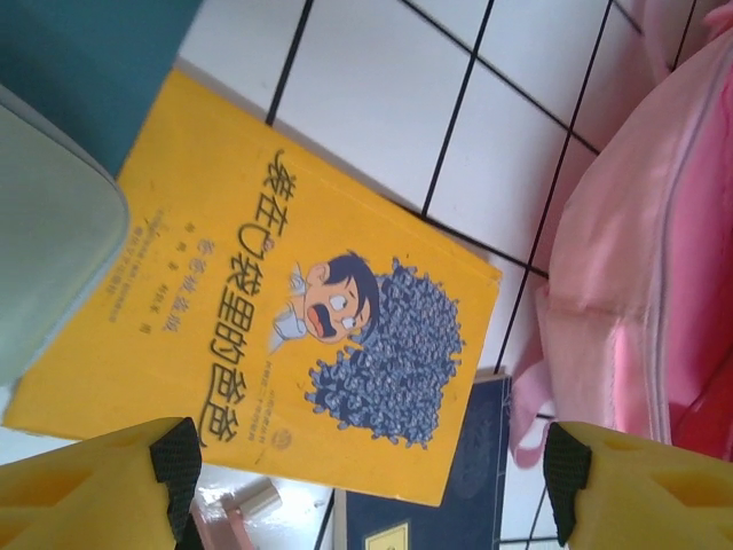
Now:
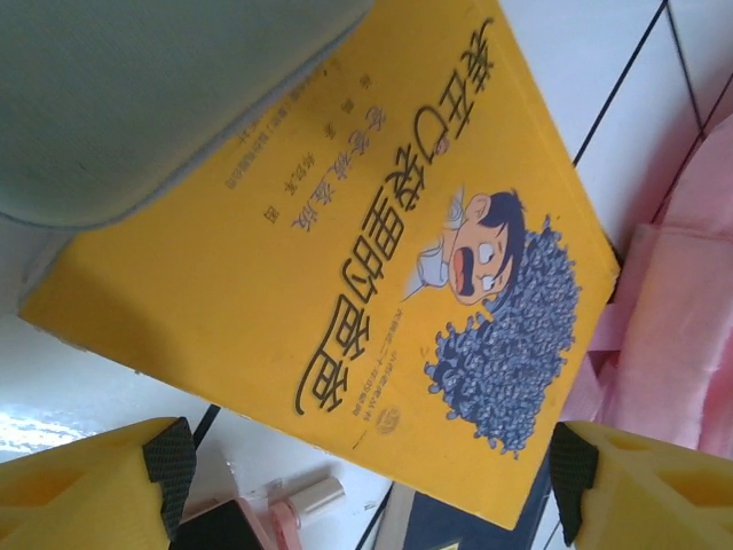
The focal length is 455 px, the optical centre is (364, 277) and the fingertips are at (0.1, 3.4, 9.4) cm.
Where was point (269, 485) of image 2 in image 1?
[222, 498]
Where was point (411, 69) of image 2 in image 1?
[224, 207]
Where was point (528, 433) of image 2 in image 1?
[433, 427]
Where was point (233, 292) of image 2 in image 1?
[131, 382]
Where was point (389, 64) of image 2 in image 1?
[206, 211]
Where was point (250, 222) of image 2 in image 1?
[132, 338]
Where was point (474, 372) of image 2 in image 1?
[357, 390]
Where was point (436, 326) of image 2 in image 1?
[306, 365]
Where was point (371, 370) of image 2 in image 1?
[255, 407]
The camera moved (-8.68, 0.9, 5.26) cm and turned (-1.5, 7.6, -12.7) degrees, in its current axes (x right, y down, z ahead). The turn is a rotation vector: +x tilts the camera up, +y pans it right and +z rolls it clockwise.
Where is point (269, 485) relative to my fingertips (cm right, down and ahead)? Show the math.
Same point in image 1: (222, 498)
Lens distortion: small
Corrected for the turn = (222, 498) rotated by (1.5, -7.6, 12.7) degrees = (108, 451)
Disparity in x = 108 - 269 = -161 px
Pixels from centre = 108 - 364 = -256 px
Depth = (focal length · move right - pixels from centre · move ahead) / disparity = (455 · (-8.68) - (-256) · 5.26) / (-161) = (-3949.4 - (-1346.56)) / (-161) = -2602.84 / (-161) = 16.2 cm
Right of the camera = (x - centre x) · depth / focal length = (269 - 364) · 16.2 / 455 = -3.4 cm
Down from the camera = (y - centre y) · depth / focal length = (485 - 277) · 16.2 / 455 = 7.4 cm
Offset = (right, down, depth) - fingertips = (-3.4, 7.4, 16.2) - (0.1, 3.4, 9.4) = (-3.5, 4.0, 6.8) cm
If I closed now, would that point be between the fingertips? no
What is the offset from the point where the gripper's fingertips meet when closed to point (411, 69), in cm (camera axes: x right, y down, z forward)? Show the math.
Same point in image 1: (224, 207)
Lens distortion: small
Corrected for the turn = (224, 207) rotated by (1.5, -7.6, 12.7) degrees = (176, 153)
Disparity in x = 176 - 411 = -235 px
Pixels from centre = 176 - 364 = -188 px
Depth = (focal length · move right - pixels from centre · move ahead) / disparity = (455 · (-8.68) - (-188) · 5.26) / (-235) = (-3949.4 - (-988.88)) / (-235) = -2960.52 / (-235) = 12.6 cm
Right of the camera = (x - centre x) · depth / focal length = (411 - 364) · 12.6 / 455 = 1.3 cm
Down from the camera = (y - centre y) · depth / focal length = (69 - 277) · 12.6 / 455 = -5.8 cm
Offset = (right, down, depth) - fingertips = (1.3, -5.8, 12.6) - (0.1, 3.4, 9.4) = (1.2, -9.2, 3.2) cm
If I closed now, would that point be between the fingertips? no
